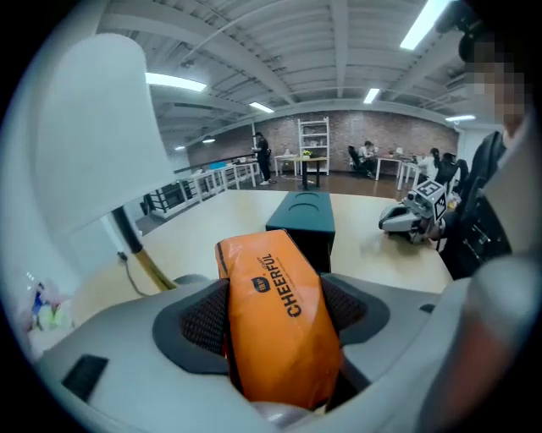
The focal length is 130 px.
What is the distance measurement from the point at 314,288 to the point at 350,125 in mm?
4888

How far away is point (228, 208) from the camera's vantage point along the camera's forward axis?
552 mm

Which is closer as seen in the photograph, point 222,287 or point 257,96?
point 222,287

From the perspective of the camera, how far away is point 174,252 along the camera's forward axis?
0.315 m

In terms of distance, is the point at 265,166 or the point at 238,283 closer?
the point at 238,283

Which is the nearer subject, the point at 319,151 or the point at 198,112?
the point at 198,112

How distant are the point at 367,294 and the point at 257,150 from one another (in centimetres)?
364.2

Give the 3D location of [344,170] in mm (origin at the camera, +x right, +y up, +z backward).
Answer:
(2516, 1559, -3926)

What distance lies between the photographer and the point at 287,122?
12.402 ft

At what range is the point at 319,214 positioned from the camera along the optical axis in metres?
0.292

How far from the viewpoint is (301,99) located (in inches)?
127.45

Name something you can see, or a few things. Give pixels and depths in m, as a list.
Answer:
- orange tissue pack (279, 331): 0.058 m

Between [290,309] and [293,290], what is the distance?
13 mm

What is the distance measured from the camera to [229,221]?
44.2cm

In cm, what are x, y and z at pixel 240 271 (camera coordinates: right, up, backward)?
(-2.3, -4.2, -9.1)

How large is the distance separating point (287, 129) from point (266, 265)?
4.891 m

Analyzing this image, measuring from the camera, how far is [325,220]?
266 millimetres

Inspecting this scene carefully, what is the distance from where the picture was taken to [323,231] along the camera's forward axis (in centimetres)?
23.5
